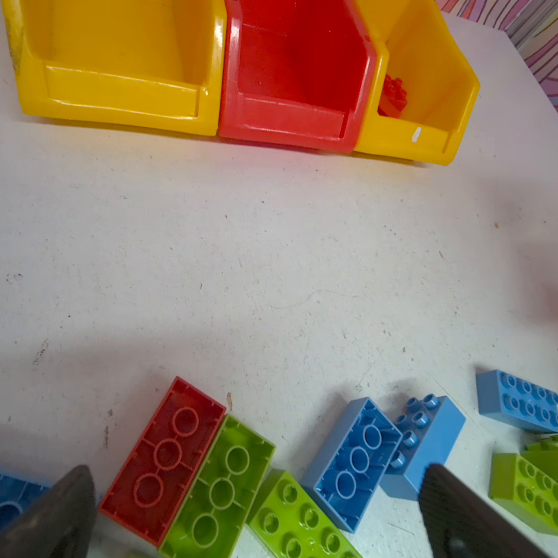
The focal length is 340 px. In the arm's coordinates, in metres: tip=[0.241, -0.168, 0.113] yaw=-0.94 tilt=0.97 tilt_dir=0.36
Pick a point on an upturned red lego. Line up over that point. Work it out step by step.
Upturned red lego: pixel (163, 461)
Going straight down, the gripper lands at: (193, 482)
Offset right in the picture ≈ -0.015 m
Offset up in the picture ≈ 0.008 m
Picture right, in the arm's axes = (cos(yaw), sin(yaw)) = (cos(-0.94), sin(-0.94)) = (0.590, -0.808)
Picture up, in the arm's axes = (-sin(yaw), cos(yaw)) = (0.808, 0.590)
Move = offset right × picture right + offset up × picture up = -0.015 × (0.590, -0.808) + 0.008 × (0.808, 0.590) = (-0.002, 0.017) m
Goal = tip + move = (0.241, -0.168) + (-0.002, 0.017) = (0.239, -0.151) m
Distance to move = √((-0.002)² + 0.017²) = 0.017 m
Already lined up (within 0.02 m)? 0.017 < 0.02, so yes
